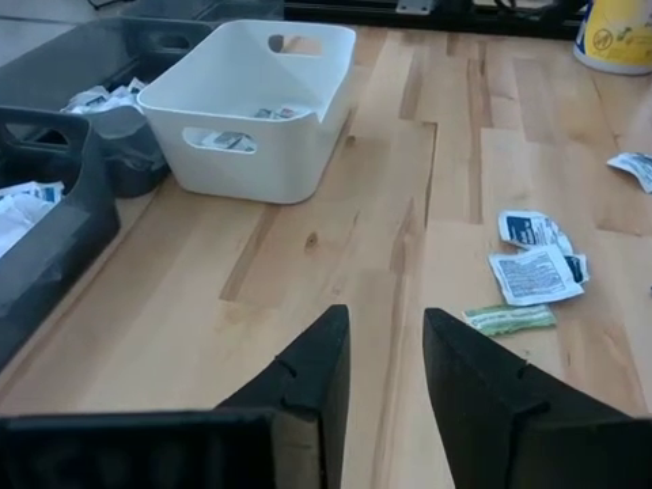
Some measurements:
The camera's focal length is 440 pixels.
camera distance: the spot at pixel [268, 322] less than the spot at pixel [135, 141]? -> yes
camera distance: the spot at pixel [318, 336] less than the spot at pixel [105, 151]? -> yes
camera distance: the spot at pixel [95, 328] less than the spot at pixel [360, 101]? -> yes
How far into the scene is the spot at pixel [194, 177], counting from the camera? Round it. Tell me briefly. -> Depth: 36 centimetres.
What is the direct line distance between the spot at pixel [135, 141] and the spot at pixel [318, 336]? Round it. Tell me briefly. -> About 35 centimetres, straight-line.
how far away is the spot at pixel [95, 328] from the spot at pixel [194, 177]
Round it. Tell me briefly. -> Straight line: 14 centimetres.
